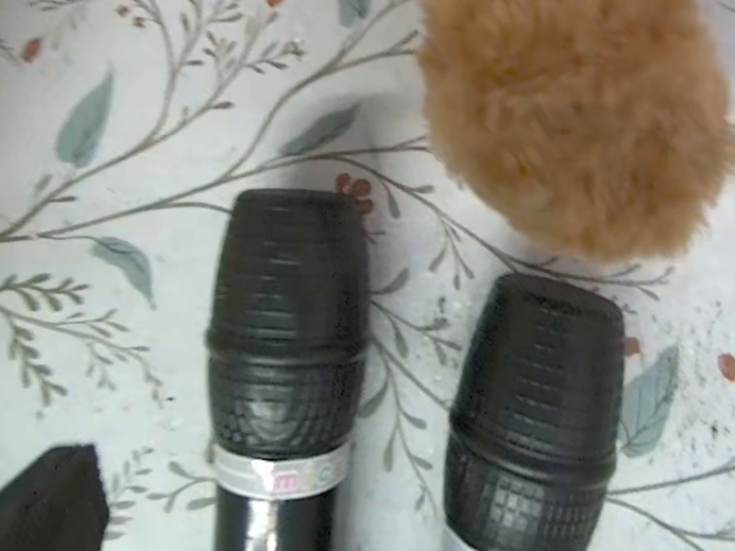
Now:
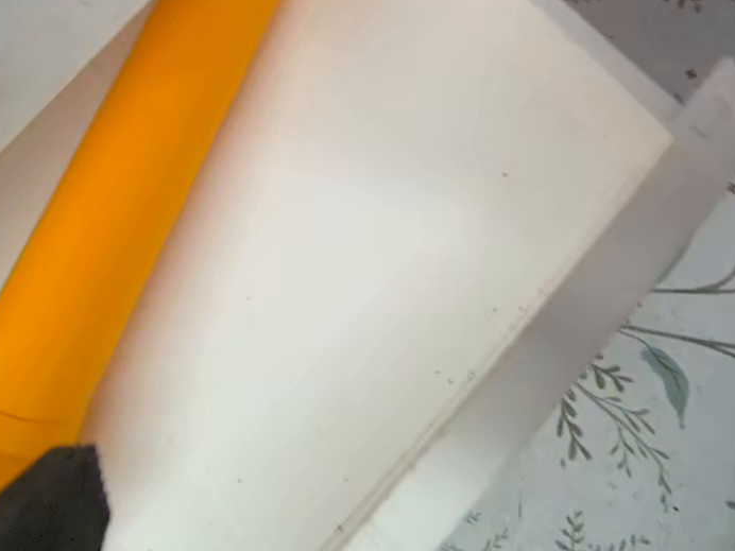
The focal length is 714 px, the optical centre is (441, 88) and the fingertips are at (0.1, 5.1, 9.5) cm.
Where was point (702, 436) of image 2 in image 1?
[177, 307]
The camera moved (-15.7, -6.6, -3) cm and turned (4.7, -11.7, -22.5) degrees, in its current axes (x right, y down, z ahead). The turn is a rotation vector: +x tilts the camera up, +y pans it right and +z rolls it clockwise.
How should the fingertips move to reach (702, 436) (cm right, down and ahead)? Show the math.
Same point in image 1: (177, 307)
Lens distortion: small
Without the rotation = (177, 307) rotated by (-4.7, 11.7, 22.5) degrees = (255, 269)
Parallax in x = 255 − 702 = -447 px
Pixels from centre = 255 − 441 = -186 px
Depth = (focal length × move right − pixels from centre × move ahead) ÷ parallax = (714 × (-15.7) − (-186) × (-3)) ÷ (-447) = (-11209.8 − 558) ÷ (-447) = -11767.8 ÷ (-447) = 26.3 cm
Right of the camera ≈ 9.7 cm
Down from the camera ≈ 12.0 cm
From the fingertips = (right, down, depth) − fingertips = (9.7, 12.0, 26.3) − (0.1, 5.1, 9.5) = (9.6, 6.9, 16.8) cm
If I closed now, would that point be between the fingertips? no
